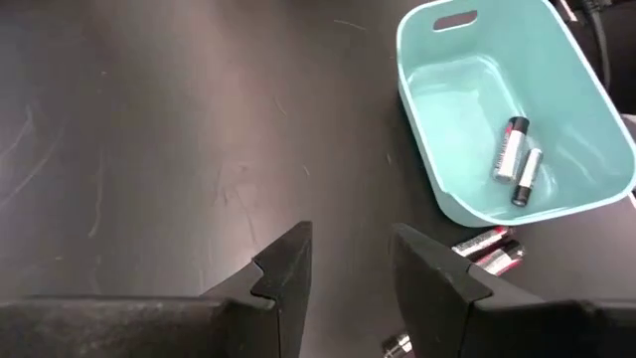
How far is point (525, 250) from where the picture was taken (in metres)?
0.223

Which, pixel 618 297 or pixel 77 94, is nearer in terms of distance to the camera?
pixel 618 297

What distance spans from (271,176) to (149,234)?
0.344ft

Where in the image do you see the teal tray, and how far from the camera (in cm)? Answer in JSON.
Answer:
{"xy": [436, 189], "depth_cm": 21.7}

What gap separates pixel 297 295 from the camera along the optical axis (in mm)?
78

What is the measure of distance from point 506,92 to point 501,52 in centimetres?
3.2

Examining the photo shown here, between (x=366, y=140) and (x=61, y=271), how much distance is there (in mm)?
259

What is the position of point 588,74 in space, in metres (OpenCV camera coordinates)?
(0.164, -0.067, 0.195)

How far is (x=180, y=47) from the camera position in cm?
30.3

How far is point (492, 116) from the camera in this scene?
255 mm

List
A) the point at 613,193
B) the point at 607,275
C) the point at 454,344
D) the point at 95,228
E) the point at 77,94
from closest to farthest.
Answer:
the point at 454,344 < the point at 613,193 < the point at 607,275 < the point at 95,228 < the point at 77,94

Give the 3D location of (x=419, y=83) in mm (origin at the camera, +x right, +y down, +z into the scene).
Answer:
(83, -84, 268)

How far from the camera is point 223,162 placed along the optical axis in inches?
10.37

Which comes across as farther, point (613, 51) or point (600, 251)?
point (613, 51)

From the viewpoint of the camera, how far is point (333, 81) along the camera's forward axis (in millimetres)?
280

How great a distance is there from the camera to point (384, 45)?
288mm

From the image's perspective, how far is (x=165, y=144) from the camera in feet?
0.894

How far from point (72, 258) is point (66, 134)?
0.112 metres
